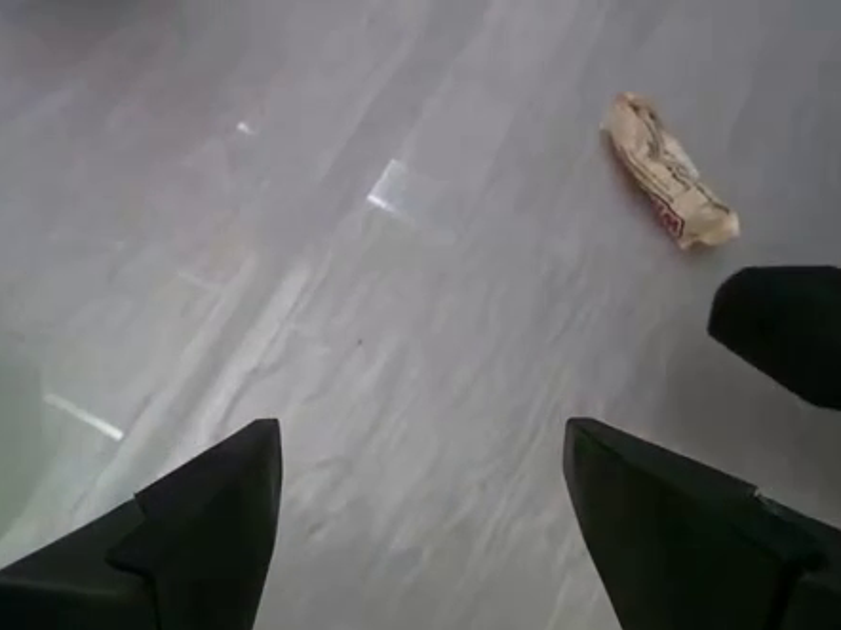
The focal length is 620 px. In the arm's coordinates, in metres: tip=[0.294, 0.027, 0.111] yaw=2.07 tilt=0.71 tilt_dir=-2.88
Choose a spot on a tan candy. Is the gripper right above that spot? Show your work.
Tan candy: at (697, 217)
Spot straight below the gripper: (331, 510)
Error right in the image ≈ 0.151 m
Error up in the image ≈ 0.120 m
Image right, in the arm's axes = (cos(yaw), sin(yaw)) = (cos(2.07), sin(2.07)) = (-0.479, 0.878)
Image up, in the arm's axes = (-sin(yaw), cos(yaw)) = (-0.878, -0.479)
Move = error right × image right + error up × image up = 0.151 × (-0.479, 0.878) + 0.120 × (-0.878, -0.479) = (-0.178, 0.075) m
Target = tip + move = (0.294, 0.027) + (-0.178, 0.075) = (0.116, 0.102) m
Distance to move = √((-0.178)² + 0.075²) = 0.193 m
Lined up (within 0.02 m)? 0.193 ≥ 0.02, so no
